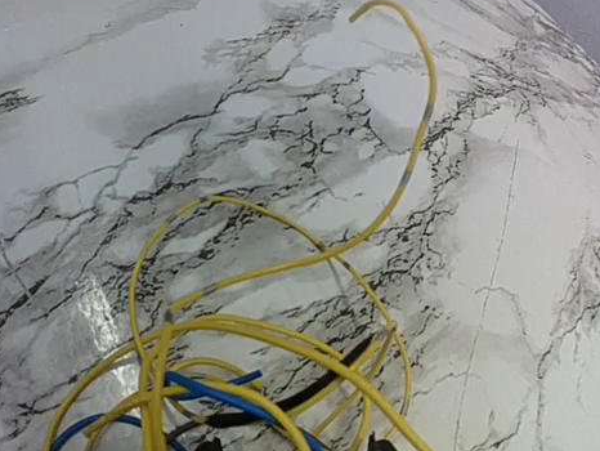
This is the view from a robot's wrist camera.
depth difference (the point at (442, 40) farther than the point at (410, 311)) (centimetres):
12
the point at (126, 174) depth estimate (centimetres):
13
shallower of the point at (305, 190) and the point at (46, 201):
point at (46, 201)
